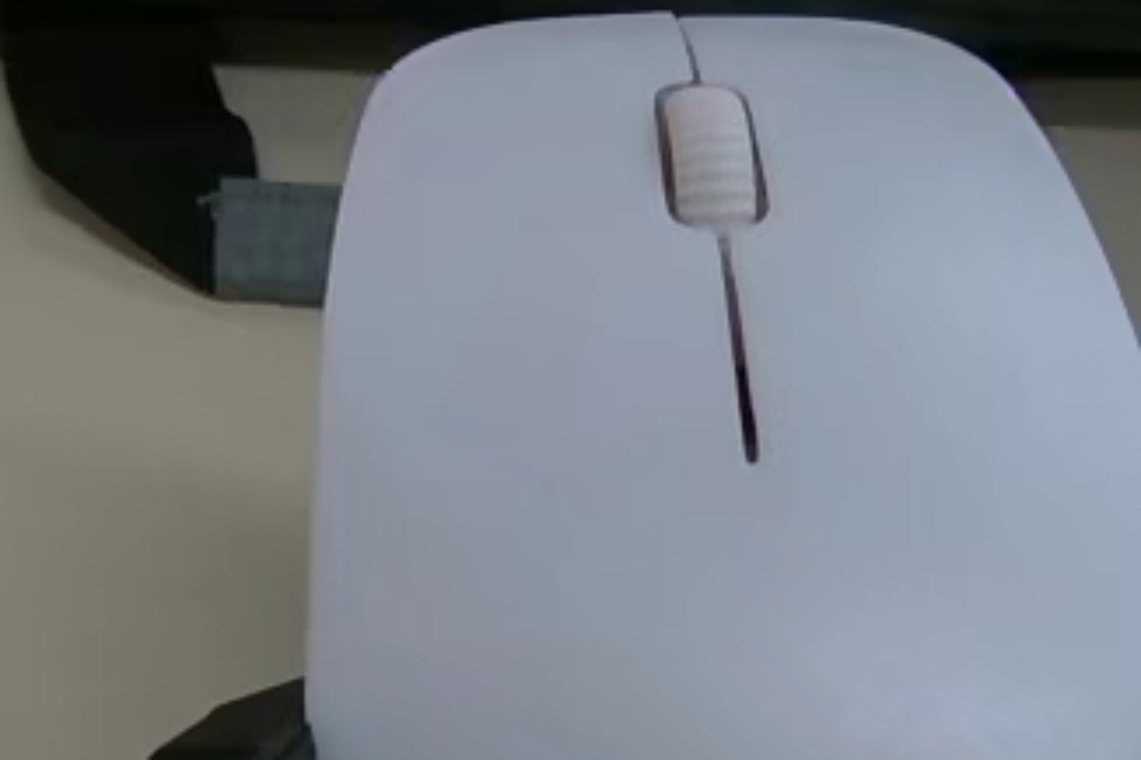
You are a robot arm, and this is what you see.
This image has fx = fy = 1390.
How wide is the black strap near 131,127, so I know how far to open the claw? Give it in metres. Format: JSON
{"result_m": 0.036}

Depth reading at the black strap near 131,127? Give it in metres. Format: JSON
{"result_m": 0.223}

